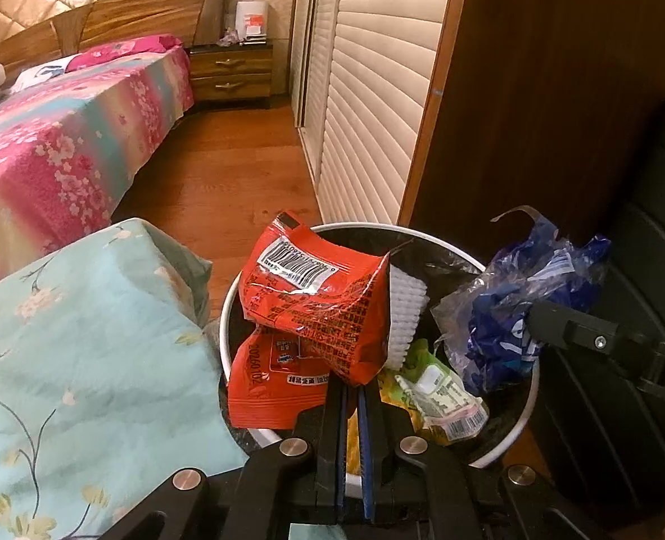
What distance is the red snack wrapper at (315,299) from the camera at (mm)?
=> 96 mm.
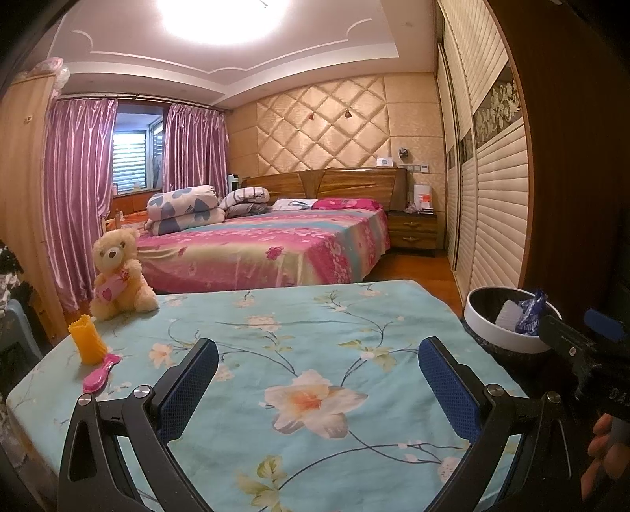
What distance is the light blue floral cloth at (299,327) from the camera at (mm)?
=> 368 mm.
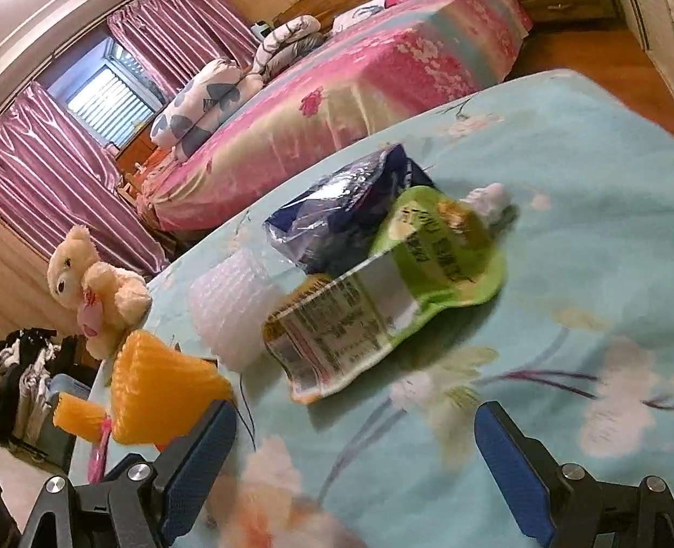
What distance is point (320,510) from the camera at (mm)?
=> 110 mm.
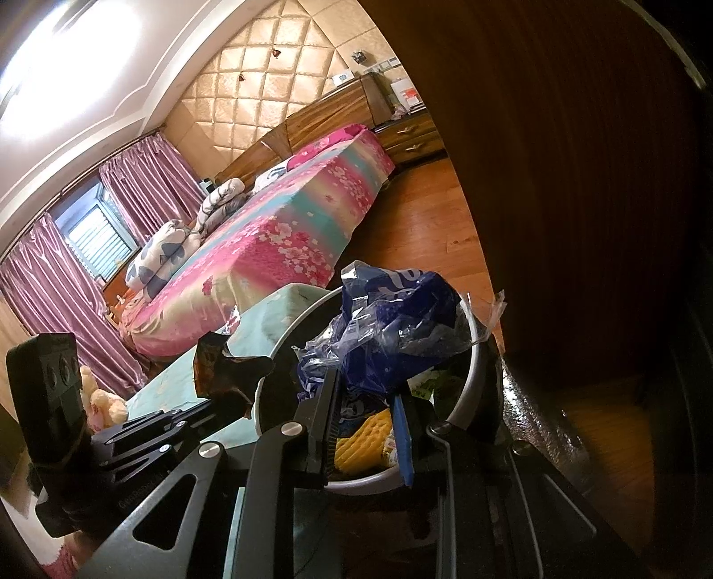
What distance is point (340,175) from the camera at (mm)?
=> 1251 mm.
